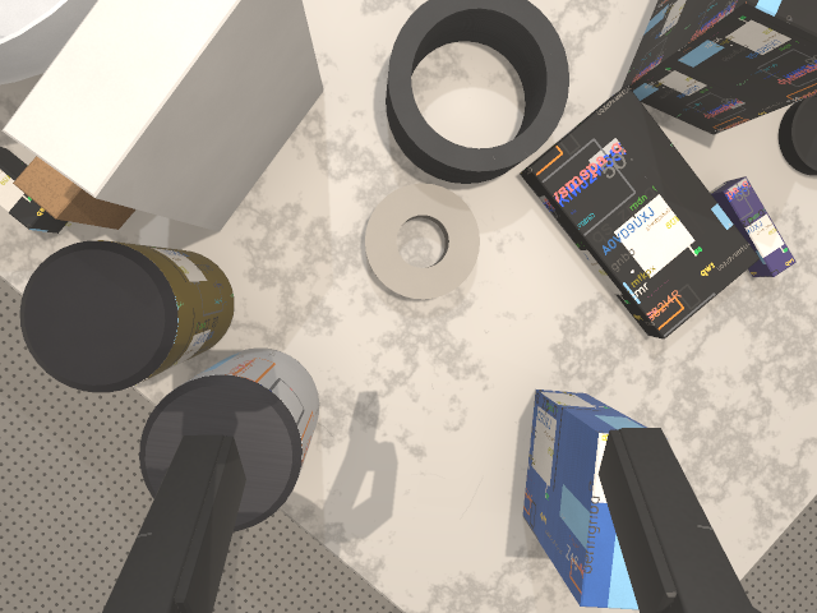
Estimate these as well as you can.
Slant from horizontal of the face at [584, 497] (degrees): 90
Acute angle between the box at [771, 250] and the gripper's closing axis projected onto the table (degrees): 58
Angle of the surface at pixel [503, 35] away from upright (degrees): 0
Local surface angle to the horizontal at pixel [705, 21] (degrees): 90
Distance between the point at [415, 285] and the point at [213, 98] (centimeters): 16.9
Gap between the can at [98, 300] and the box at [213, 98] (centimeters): 1.7
